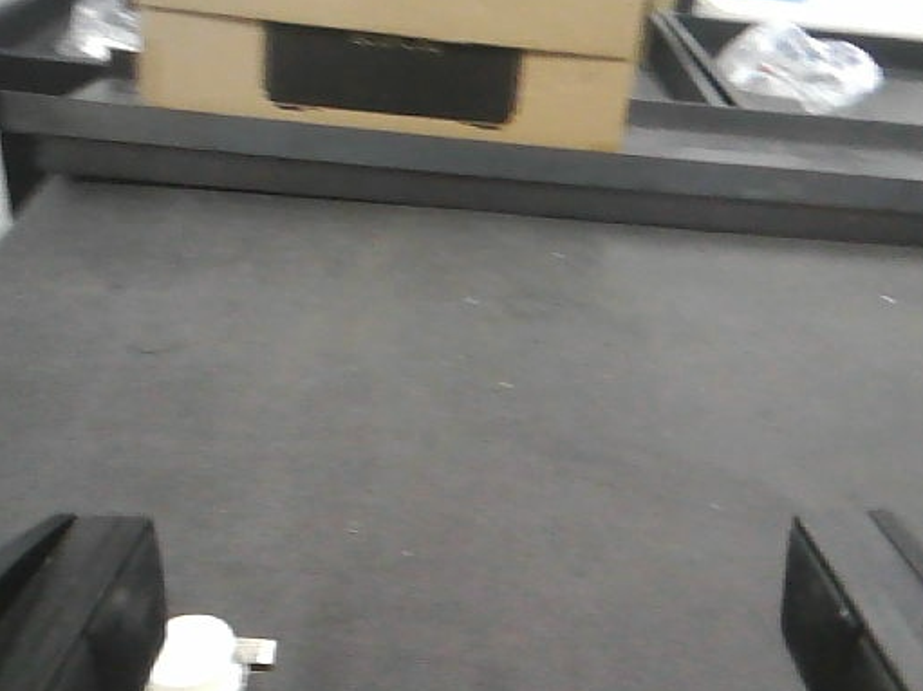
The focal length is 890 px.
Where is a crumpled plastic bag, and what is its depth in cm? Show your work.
Position in the image: (795, 64)
Edge pixels: (714, 58), (883, 77)
Size in pixels = √((883 − 714)² + (77 − 58)²) = 170 px
Real size ≈ 27.5 cm
Depth = focal length × real size ÷ size in pixels = 890 × 27.5 ÷ 170 = 144.0 cm
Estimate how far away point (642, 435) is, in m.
0.630
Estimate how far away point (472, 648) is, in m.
0.472
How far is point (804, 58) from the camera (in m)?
1.532
